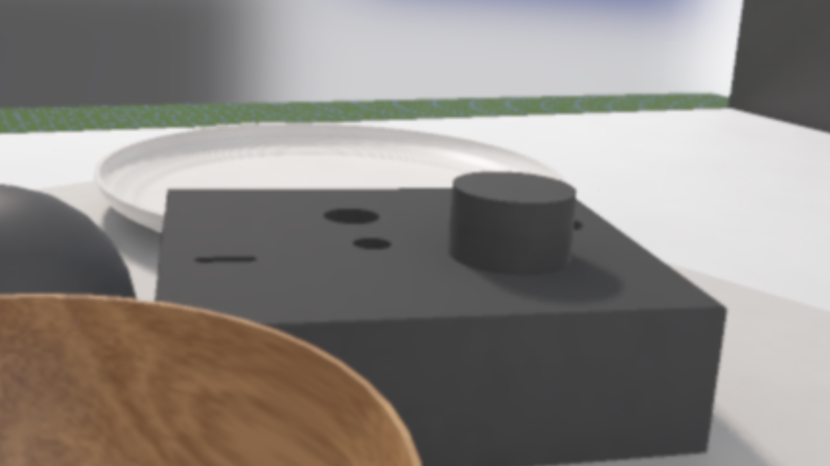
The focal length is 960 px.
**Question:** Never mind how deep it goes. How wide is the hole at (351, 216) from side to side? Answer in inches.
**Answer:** About 0.7 in

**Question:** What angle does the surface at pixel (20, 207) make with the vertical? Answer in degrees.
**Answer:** About 69°

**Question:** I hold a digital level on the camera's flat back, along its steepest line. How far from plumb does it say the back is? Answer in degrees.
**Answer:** About 17°

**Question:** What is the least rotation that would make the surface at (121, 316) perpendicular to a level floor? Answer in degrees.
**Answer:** About 7°

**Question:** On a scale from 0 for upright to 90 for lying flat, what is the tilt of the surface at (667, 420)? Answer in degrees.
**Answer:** About 0°

